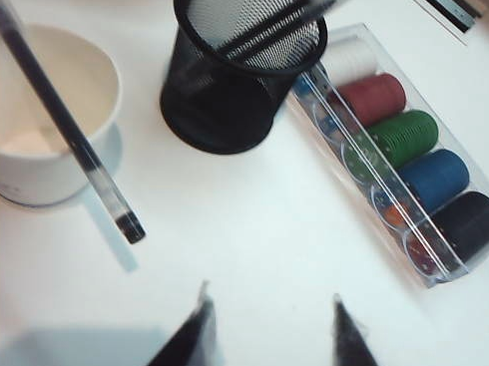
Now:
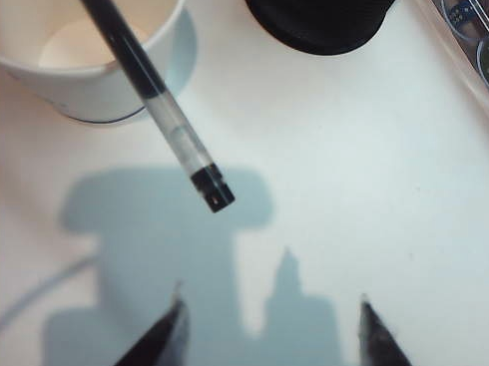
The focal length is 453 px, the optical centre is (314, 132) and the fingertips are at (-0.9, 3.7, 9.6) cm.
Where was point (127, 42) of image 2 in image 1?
[76, 134]
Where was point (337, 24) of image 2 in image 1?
[235, 131]
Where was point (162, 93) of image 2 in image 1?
[99, 167]
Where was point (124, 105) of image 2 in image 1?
[62, 188]
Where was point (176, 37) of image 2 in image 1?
[106, 143]
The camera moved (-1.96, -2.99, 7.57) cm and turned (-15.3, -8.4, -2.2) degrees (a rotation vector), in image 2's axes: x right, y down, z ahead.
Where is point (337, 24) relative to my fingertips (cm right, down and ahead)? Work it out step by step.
In image 1: (235, 131)
Lens distortion: small
With the camera's turn undone = (235, 131) rotated by (15.3, 8.4, 2.2) degrees = (303, 6)
Disparity in x = 303 - 337 = -34 px
Pixels from centre = 303 - 314 = -11 px
Depth = (focal length * move right - pixels from centre * move ahead) / disparity = (453 * (-1.96) - (-11) * 7.57) / (-34) = (-887.88 - (-83.27)) / (-34) = -804.61 / (-34) = 23.7 cm
Right of the camera = (x - centre x) * depth / focal length = (337 - 314) * 23.7 / 453 = 1.2 cm
Down from the camera = (y - centre y) * depth / focal length = (24 - 132) * 23.7 / 453 = -5.7 cm
From the fingertips = (right, down, depth) - fingertips = (1.2, -5.7, 23.7) - (-0.9, 3.7, 9.6) = (2.1, -9.4, 14.1) cm
Would closing now pinch that exact spot? no
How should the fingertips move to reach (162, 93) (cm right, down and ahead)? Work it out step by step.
In image 1: (99, 167)
Lens distortion: small
With the camera's turn undone = (99, 167) rotated by (15.3, 8.4, 2.2) degrees = (174, 39)
Disparity in y = 39 - 93 = -54 px
Pixels from centre = 39 - 132 = -93 px
Depth = (focal length * move down - pixels from centre * move ahead) / disparity = (453 * (-2.99) - (-93) * 7.57) / (-54) = (-1354.47 - (-704.01)) / (-54) = -650.46 / (-54) = 12.0 cm
Right of the camera = (x - centre x) * depth / focal length = (162 - 314) * 12.0 / 453 = -4.0 cm
Down from the camera = (y - centre y) * depth / focal length = (93 - 132) * 12.0 / 453 = -1.0 cm
From the fingertips = (right, down, depth) - fingertips = (-4.0, -1.0, 12.0) - (-0.9, 3.7, 9.6) = (-3.1, -4.7, 2.4) cm
Would closing now pinch that exact spot? no
